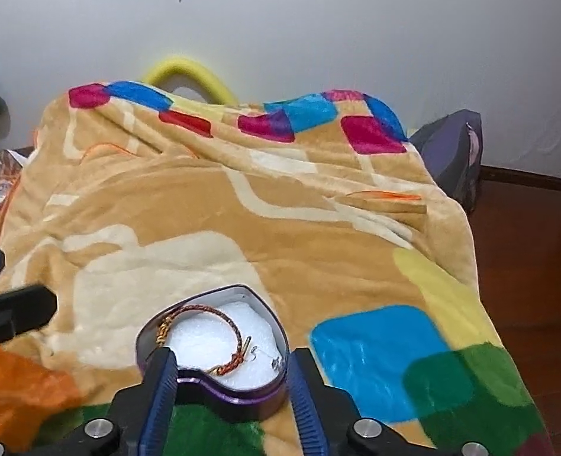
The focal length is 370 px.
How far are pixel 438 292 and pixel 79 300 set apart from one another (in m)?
0.32

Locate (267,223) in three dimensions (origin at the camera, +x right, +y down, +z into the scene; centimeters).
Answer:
(-1.3, -0.4, 36.5)

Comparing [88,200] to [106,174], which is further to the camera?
[106,174]

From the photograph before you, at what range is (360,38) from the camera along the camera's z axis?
1269 mm

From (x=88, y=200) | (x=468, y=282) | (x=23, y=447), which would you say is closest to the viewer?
(x=23, y=447)

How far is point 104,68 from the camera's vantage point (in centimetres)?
131.1

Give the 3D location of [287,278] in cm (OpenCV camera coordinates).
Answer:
(0.7, 4.3, 31.4)

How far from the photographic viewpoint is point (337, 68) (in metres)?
1.35

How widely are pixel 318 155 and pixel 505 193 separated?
1.40 metres

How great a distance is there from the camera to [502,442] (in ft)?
0.63

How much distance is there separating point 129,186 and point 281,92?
1156 mm

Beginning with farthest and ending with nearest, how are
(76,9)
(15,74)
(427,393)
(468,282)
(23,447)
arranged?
(15,74)
(76,9)
(468,282)
(427,393)
(23,447)

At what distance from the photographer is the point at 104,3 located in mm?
1135

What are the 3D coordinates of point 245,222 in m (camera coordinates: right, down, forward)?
(-0.035, -0.006, 0.363)

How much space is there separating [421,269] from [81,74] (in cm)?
155.3

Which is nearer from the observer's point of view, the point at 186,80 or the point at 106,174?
the point at 106,174

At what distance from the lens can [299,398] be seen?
0.332ft

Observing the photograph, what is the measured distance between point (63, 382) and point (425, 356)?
0.896ft

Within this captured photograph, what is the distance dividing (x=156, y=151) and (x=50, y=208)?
20.6 cm

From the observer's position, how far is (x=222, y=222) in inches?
14.17

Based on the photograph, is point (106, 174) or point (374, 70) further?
point (374, 70)

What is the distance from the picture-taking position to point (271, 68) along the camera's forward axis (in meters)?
1.36

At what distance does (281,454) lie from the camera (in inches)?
7.22
